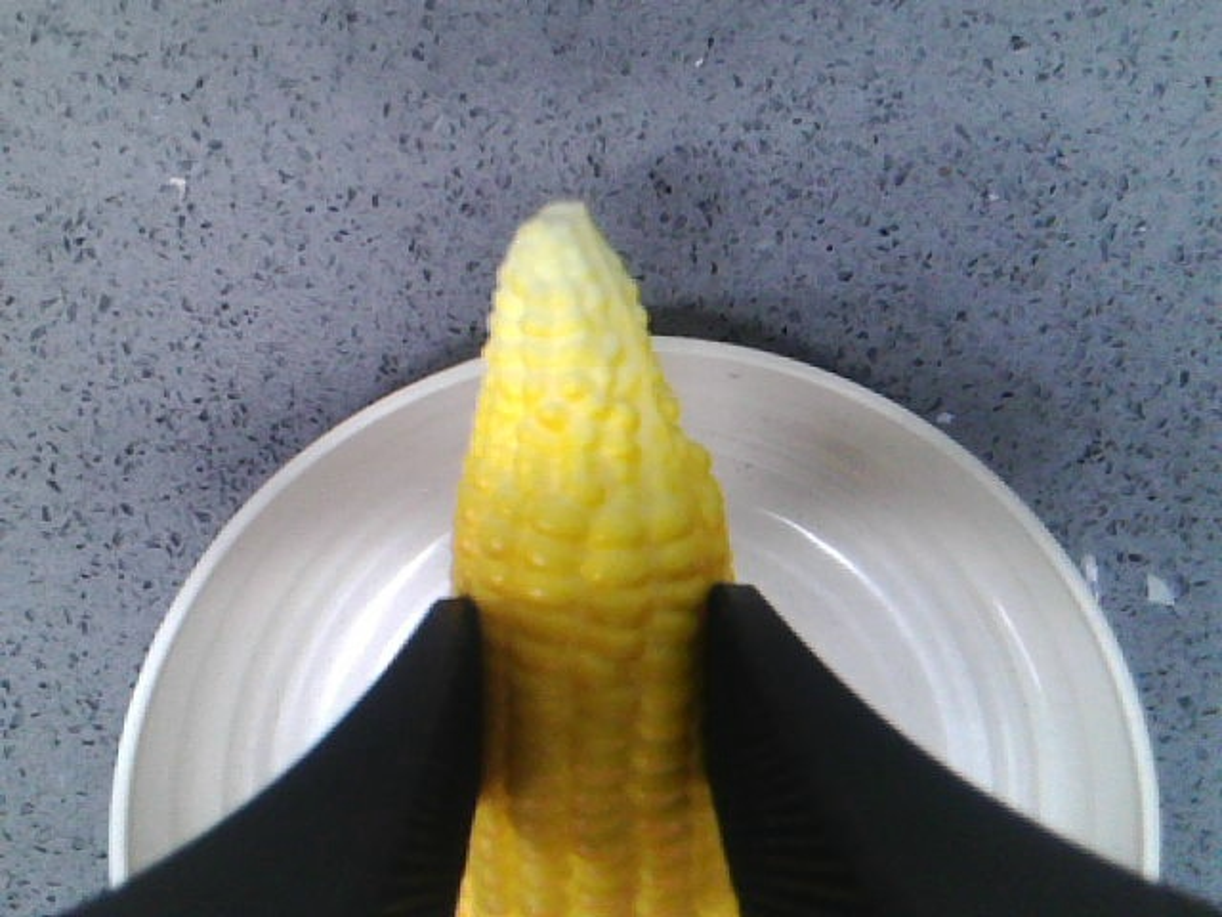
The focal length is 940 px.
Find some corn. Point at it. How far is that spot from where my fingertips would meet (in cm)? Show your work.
Where the fingertips would meet: pixel (590, 655), depth ≈ 12.0 cm
Corn: pixel (592, 543), depth ≈ 10.7 cm
Ahead = object depth - fingertip depth = 10.7 - 12.0 = -1.3 cm
Right of the fingertips ≈ 0.0 cm
Down from the fingertips ≈ -1.6 cm
Distance = sqrt(ahead^2 + right^2 + down^2) = sqrt((-1.3)^2 + 0.0^2 + (-1.6)^2) = 2.1 cm
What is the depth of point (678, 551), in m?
0.110
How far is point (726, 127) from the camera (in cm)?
20.2
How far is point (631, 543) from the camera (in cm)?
10.7
